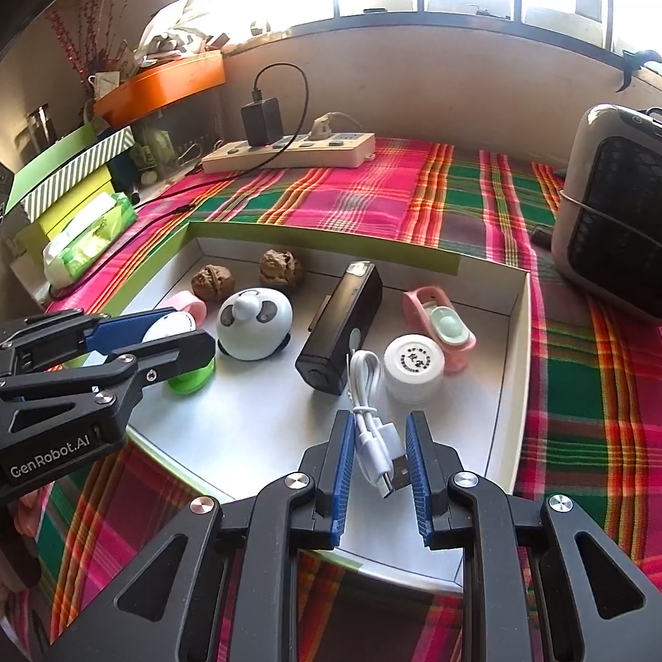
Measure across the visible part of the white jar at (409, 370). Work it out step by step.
Physical span ≈ 2.6 cm
Edge pixels: (383, 370), (443, 370)
Span in pixels = 443 − 383 = 60 px
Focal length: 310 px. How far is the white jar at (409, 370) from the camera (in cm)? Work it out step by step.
Distance from the camera = focal length × physical span / span in pixels = 310 × 2.6 / 60 = 13.4 cm
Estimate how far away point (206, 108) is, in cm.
40.5
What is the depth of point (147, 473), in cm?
12.1
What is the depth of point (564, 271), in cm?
18.5
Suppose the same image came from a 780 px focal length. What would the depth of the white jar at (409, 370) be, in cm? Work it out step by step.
Distance from the camera = focal length × physical span / span in pixels = 780 × 2.6 / 60 = 33.8 cm
